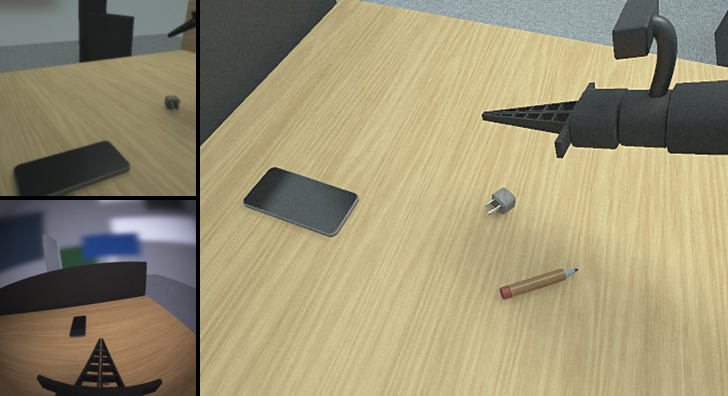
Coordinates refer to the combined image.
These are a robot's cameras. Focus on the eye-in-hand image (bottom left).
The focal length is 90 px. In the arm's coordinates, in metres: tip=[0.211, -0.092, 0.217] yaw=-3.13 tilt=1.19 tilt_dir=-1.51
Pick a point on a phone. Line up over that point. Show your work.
Phone: at (78, 327)
Spot straight below the gripper: (104, 370)
Gap right in the picture ≈ -0.123 m
Gap up in the picture ≈ 0.200 m
Picture right, in the arm's axes = (cos(yaw), sin(yaw)) = (cos(-3.13), sin(-3.13)) = (-1.000, -0.012)
Picture up, in the arm's axes = (-sin(yaw), cos(yaw)) = (0.012, -1.000)
Move = gap right · picture right + gap up · picture up = -0.123 · (-1.000, -0.012) + 0.200 · (0.012, -1.000) = (0.125, -0.199) m
Goal = tip + move = (0.211, -0.092) + (0.125, -0.199) = (0.336, -0.291) m
Length of the move = √(0.125² + (-0.199)²) = 0.235 m
Lined up before moving (within 0.02 m)? 0.235 ≥ 0.02, so no
